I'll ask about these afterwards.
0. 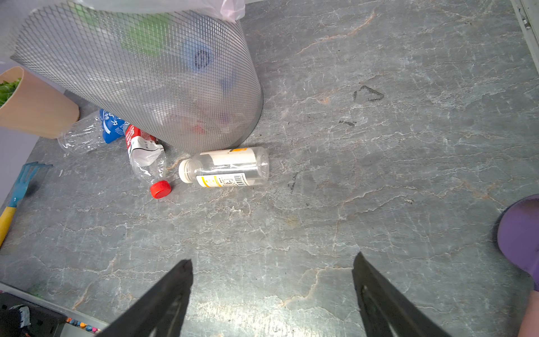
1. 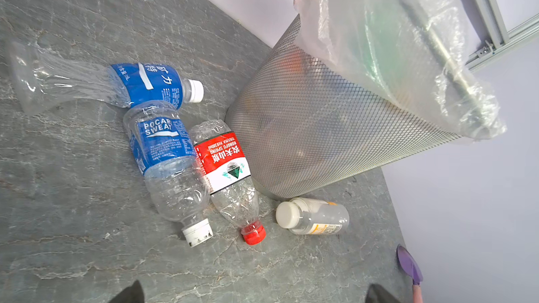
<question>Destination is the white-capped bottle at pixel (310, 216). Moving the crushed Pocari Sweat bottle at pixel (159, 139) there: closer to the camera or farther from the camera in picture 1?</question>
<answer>Farther</answer>
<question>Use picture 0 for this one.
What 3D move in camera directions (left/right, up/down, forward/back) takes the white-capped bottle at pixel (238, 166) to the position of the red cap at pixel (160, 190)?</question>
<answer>Left 15.3 centimetres, down 4.1 centimetres and forward 5.5 centimetres</answer>
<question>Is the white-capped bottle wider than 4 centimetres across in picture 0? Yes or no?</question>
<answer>Yes</answer>
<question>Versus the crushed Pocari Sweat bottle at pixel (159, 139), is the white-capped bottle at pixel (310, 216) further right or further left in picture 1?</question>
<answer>Right</answer>
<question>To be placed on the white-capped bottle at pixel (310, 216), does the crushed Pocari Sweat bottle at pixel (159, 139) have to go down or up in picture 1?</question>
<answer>Down</answer>
